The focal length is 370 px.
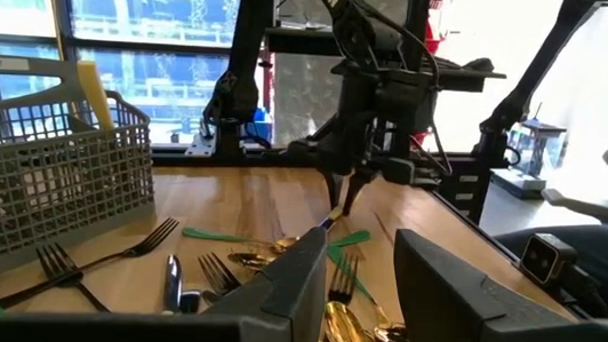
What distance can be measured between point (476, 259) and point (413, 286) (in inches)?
16.83

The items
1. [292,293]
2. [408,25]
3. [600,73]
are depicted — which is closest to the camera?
[292,293]

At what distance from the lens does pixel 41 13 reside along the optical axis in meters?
2.792

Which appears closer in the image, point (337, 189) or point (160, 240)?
point (160, 240)

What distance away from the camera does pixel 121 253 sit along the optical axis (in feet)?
1.447

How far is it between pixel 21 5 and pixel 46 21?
0.562ft

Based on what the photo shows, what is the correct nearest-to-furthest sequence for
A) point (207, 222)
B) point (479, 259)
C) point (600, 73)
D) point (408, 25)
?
1. point (479, 259)
2. point (207, 222)
3. point (408, 25)
4. point (600, 73)

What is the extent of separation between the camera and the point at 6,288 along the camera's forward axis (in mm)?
379

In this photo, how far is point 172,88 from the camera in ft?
9.712

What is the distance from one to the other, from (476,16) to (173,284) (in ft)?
9.023

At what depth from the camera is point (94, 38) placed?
2.855 meters

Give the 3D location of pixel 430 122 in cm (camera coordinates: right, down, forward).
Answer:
(17.7, -6.7, 50.8)

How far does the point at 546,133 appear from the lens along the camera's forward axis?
219.5cm

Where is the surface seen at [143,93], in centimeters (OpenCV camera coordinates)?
(-124.7, -60.5, 298.2)

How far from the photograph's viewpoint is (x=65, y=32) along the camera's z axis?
2.856m

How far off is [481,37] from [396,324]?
8.847 feet

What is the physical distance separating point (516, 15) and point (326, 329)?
2.804m

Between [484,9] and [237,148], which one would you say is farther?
[484,9]

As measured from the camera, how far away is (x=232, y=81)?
27.36 inches

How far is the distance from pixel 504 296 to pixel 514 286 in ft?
1.360

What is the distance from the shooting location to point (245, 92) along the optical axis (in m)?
0.711

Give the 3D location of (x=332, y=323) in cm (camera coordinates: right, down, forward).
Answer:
(2.6, 14.1, 33.7)

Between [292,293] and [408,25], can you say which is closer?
[292,293]
